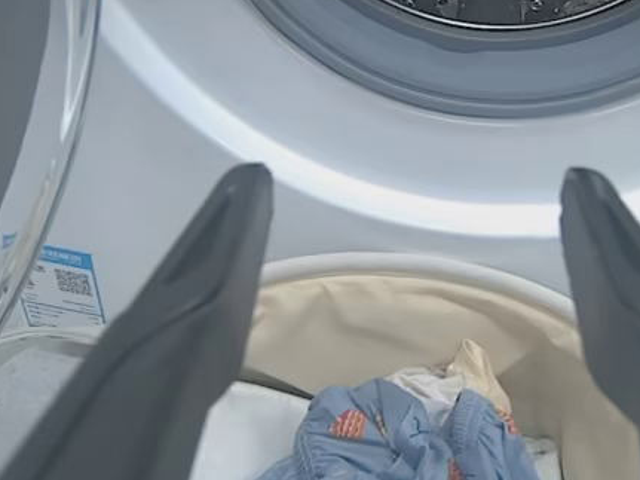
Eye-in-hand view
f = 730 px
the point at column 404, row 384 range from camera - 48.8 centimeters
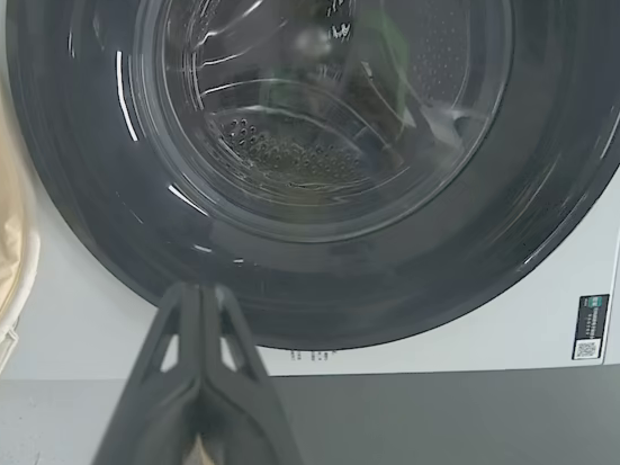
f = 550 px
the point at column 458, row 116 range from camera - 46.2 centimeters
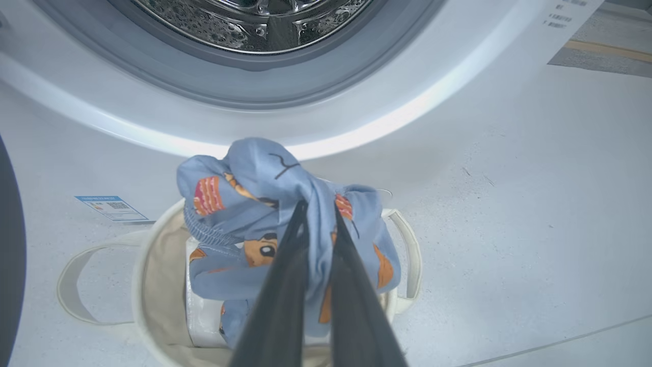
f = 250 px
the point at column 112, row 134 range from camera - 26.9 centimeters
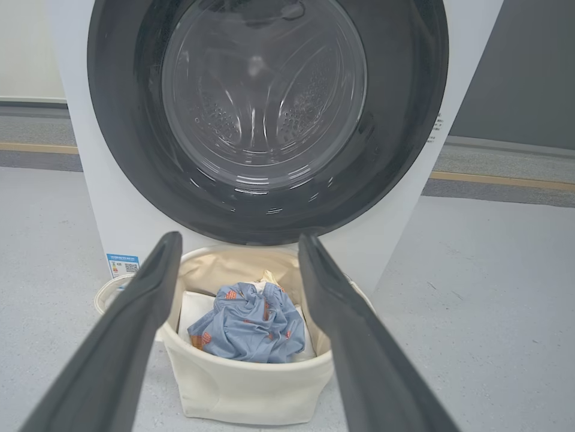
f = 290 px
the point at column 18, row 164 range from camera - 116.1 centimeters
